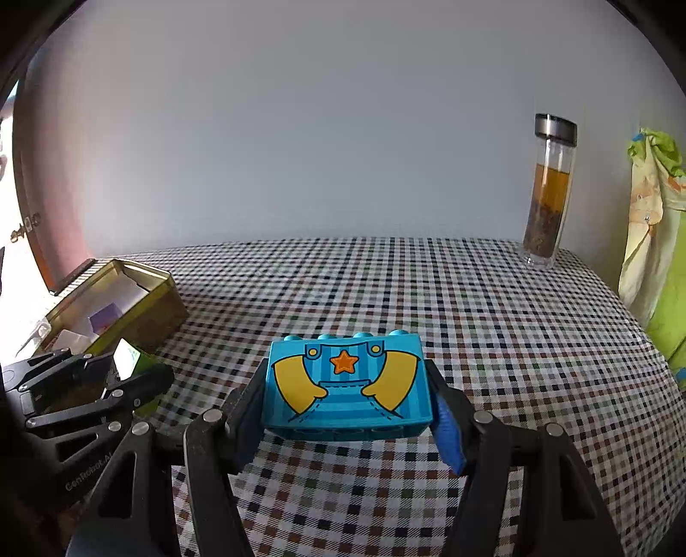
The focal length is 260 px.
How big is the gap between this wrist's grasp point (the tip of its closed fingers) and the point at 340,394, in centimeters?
4.1

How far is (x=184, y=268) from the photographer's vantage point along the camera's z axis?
13.55 inches

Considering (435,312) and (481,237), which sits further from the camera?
(481,237)

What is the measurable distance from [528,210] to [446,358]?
0.307m

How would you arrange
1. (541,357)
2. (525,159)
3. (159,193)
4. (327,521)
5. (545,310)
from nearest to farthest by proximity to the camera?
(327,521), (541,357), (545,310), (525,159), (159,193)

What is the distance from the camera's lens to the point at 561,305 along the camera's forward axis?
23.0cm

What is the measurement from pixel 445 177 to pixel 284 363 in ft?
1.106

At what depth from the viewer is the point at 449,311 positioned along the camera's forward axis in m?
0.237

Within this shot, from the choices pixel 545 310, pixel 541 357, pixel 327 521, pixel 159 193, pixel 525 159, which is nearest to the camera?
pixel 327 521

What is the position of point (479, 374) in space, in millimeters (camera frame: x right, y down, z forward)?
(100, 60, 175)

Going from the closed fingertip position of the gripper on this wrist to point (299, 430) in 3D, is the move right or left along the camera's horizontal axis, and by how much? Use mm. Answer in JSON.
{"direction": "left", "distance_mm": 18}

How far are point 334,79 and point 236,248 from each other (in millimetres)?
289

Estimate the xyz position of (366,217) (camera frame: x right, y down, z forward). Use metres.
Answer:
(0.030, -0.114, 0.373)

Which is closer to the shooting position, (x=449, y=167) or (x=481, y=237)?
(x=449, y=167)

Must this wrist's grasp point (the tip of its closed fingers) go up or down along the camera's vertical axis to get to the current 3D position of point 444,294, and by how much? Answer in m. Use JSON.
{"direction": "up", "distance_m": 0.037}

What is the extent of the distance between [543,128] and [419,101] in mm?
167

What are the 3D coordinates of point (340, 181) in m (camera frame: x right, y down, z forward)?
(-0.008, -0.161, 0.346)

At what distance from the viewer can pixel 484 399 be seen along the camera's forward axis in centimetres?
15.6

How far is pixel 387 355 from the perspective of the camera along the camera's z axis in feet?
0.318

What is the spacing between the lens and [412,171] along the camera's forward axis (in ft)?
1.069

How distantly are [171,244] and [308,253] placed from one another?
31.6cm

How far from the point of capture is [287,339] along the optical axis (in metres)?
0.107

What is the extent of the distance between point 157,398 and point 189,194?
1.223ft

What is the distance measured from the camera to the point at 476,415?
0.235ft

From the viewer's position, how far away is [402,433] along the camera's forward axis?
8.7cm

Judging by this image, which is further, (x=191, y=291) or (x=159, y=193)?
(x=159, y=193)

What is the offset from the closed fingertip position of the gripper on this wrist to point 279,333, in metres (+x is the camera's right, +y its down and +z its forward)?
(-0.059, -0.003, 0.095)
